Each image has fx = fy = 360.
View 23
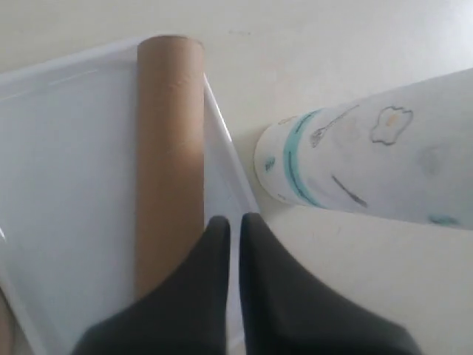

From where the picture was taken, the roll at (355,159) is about 19.9 centimeters away.
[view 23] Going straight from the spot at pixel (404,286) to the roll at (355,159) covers 25.2 centimeters.
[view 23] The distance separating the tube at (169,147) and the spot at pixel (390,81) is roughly 26.8 centimeters.
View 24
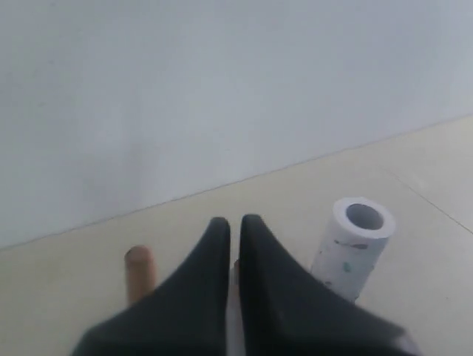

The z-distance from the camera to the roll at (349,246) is 47.7 centimeters.
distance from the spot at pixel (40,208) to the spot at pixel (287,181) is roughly 55.1 centimeters
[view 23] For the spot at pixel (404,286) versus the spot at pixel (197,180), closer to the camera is the spot at pixel (197,180).
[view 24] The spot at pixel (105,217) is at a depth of 74.8 centimeters.
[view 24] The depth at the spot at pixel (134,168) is 71.0 centimeters.
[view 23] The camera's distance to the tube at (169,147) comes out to 24.7 centimeters.
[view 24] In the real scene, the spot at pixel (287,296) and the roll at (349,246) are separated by 43.9 centimeters, point to point.
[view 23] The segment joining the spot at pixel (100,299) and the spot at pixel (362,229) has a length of 25.1 centimeters.
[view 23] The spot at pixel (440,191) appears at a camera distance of 15.8 centimeters.
